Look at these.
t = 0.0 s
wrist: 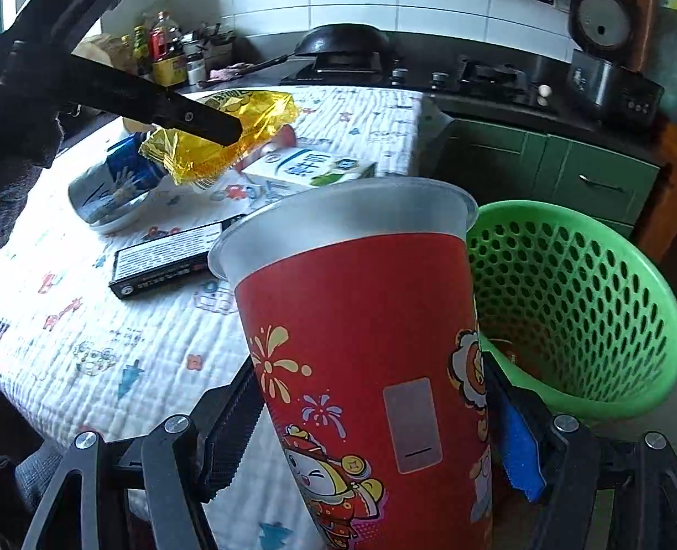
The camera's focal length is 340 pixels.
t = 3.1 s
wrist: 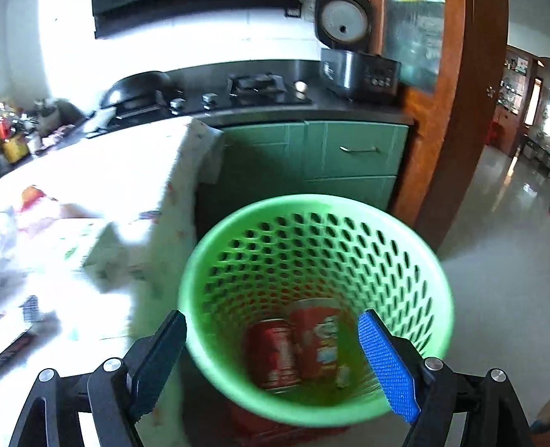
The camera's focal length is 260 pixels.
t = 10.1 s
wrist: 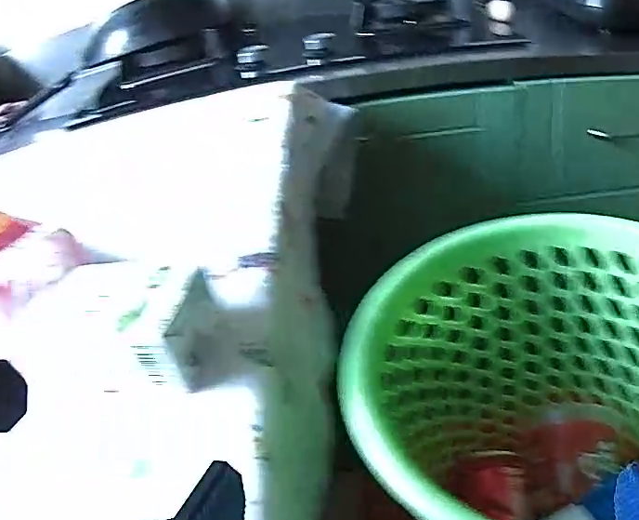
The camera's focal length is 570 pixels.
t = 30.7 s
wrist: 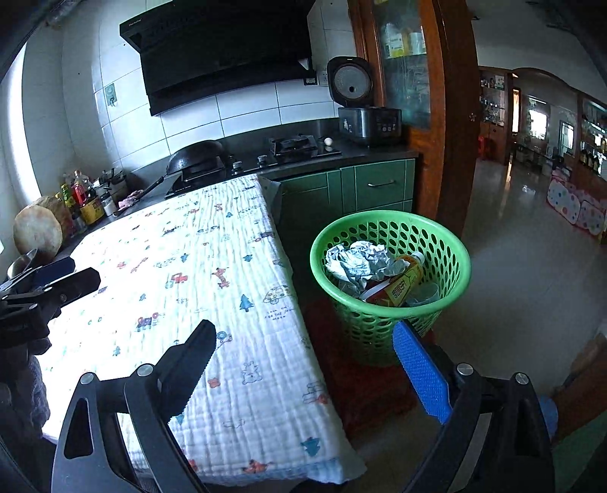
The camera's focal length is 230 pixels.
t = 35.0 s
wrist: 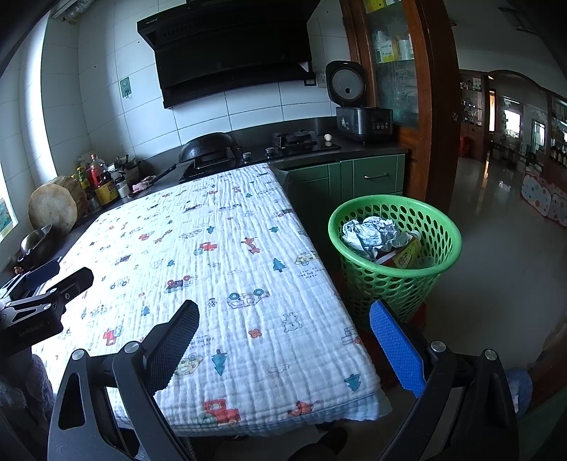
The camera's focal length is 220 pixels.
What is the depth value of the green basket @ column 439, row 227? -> 15.0 in
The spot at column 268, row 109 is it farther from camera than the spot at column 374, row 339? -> Yes
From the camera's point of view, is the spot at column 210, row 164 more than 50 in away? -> No
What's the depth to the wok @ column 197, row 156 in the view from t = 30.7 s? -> 34.8 in
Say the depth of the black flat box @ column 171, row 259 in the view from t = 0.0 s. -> 9.5 in
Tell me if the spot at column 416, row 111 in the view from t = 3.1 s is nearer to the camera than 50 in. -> Yes
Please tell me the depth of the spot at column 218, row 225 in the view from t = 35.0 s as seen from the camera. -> 17.1 in
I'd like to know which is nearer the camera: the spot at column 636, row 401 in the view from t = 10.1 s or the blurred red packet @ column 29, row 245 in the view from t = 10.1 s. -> The blurred red packet @ column 29, row 245 in the view from t = 10.1 s
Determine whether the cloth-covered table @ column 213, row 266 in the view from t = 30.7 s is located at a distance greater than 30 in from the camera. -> No
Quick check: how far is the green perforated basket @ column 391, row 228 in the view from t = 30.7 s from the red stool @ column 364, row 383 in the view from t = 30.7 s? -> 13.0 in
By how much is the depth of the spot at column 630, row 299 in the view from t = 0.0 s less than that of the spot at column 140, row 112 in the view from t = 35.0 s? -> 26.0 in
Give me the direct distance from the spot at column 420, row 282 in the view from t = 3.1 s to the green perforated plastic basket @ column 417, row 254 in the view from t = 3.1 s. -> 1.3 in
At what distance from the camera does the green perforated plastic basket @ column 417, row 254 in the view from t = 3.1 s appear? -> 10.4 in
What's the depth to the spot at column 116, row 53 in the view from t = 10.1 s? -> 37.3 in
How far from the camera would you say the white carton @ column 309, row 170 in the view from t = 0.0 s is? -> 11.2 in
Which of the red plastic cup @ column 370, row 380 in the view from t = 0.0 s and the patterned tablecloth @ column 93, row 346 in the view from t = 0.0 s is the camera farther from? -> The patterned tablecloth
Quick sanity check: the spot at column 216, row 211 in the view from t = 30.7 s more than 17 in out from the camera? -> Yes
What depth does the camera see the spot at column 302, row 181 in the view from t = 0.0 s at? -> 10.6 in
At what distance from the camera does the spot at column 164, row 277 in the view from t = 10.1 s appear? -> 11.8 in
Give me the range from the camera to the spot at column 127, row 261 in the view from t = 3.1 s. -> 8.8 in
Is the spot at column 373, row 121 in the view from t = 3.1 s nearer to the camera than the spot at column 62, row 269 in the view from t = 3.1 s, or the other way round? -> The spot at column 62, row 269 in the view from t = 3.1 s
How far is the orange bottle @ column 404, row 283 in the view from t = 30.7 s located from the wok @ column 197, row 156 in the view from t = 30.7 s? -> 37.6 in
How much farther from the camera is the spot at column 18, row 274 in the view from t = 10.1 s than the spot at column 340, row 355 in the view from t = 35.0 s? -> 5.1 in
